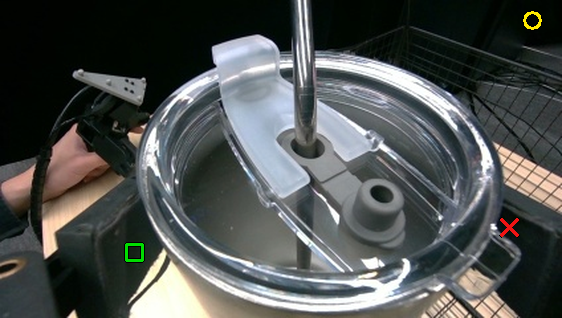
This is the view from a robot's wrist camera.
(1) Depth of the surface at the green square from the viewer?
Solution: 68 mm.
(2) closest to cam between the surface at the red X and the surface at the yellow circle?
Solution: The surface at the red X.
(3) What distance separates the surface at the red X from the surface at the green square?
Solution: 88 mm.
